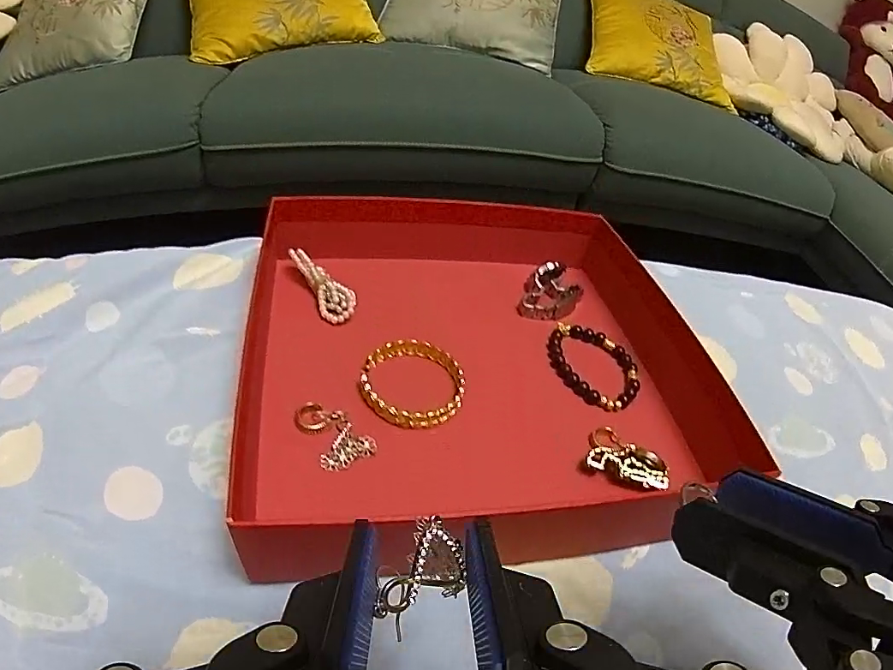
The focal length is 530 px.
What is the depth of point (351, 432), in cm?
26.0
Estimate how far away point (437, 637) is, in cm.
19.7
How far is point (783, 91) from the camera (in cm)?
111.4
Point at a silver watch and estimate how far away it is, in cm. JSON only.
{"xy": [548, 291], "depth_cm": 36.0}
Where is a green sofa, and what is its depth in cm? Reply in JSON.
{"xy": [389, 114], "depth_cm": 76.7}
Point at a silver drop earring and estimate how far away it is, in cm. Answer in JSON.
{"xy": [434, 561], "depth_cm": 13.1}
